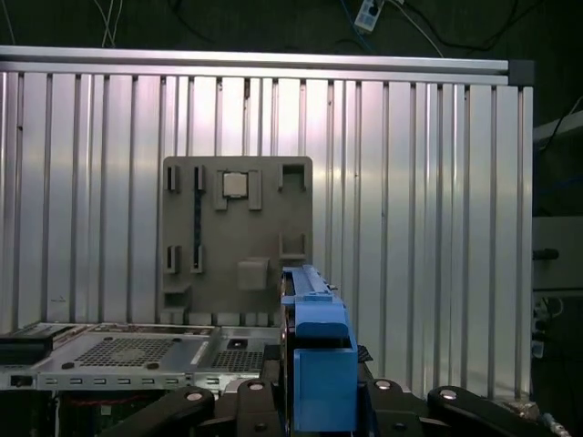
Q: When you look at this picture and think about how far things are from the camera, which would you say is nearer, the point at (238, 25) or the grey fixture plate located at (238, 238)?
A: It looks like the grey fixture plate located at (238, 238) is nearer.
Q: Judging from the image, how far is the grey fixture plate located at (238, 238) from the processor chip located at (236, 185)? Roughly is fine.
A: About 7 centimetres apart.
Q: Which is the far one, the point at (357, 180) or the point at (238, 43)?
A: Probably the point at (238, 43).
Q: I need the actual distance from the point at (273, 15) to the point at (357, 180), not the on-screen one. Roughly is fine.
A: roughly 112 centimetres
